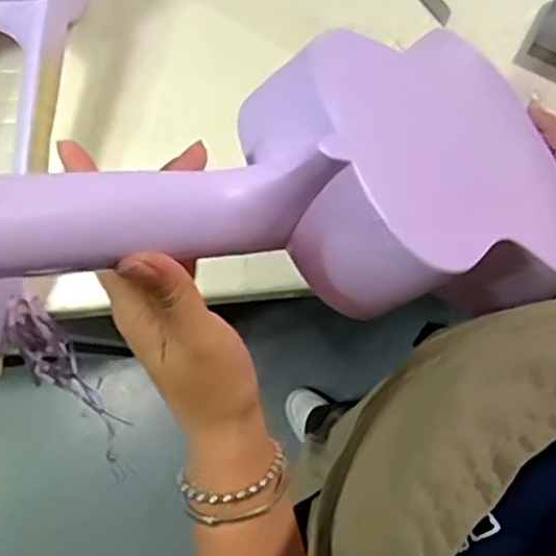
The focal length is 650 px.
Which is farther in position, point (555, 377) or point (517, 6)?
point (517, 6)

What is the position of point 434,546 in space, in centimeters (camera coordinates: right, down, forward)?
(5.4, 9.1, 23.0)

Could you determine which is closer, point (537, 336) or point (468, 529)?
point (468, 529)

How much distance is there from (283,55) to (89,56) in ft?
0.629

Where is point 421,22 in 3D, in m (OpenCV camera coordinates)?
(0.141, -0.251, 0.614)

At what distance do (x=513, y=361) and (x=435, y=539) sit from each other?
92 mm

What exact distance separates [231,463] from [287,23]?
465mm

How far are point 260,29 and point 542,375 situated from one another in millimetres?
480

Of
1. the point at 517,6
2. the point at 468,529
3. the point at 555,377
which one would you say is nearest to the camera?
the point at 468,529

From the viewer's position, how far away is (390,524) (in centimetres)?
25.7

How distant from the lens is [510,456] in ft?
0.775

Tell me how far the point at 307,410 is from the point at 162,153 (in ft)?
2.356

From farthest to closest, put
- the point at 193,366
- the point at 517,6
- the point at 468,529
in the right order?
the point at 517,6, the point at 193,366, the point at 468,529

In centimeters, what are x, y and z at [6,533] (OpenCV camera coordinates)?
(-49.4, 46.6, 131.0)

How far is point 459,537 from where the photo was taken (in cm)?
22.7

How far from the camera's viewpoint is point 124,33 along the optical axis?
64.2 cm

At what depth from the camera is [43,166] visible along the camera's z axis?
574 mm

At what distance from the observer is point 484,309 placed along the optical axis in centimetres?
43.3

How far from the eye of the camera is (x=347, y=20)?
629 millimetres

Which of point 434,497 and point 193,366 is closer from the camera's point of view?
point 434,497

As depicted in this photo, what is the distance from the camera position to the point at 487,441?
0.252 metres

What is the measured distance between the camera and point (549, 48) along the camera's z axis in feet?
1.866
